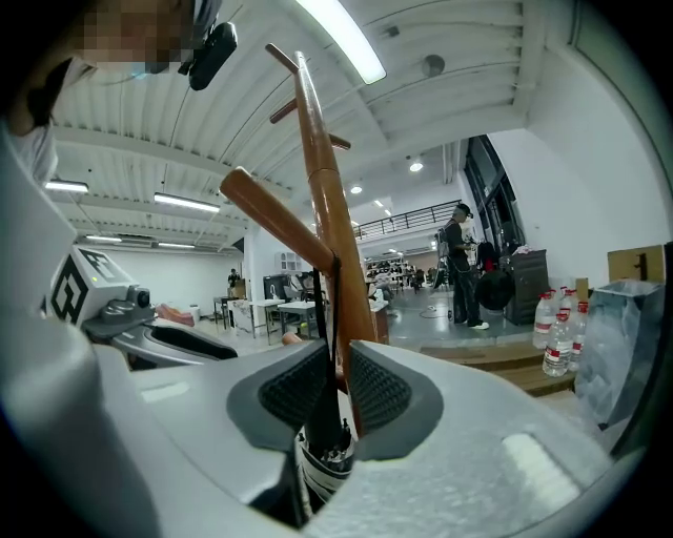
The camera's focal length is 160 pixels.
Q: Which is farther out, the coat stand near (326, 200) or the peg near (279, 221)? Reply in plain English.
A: For the coat stand near (326, 200) versus the peg near (279, 221), the deeper object is the coat stand.
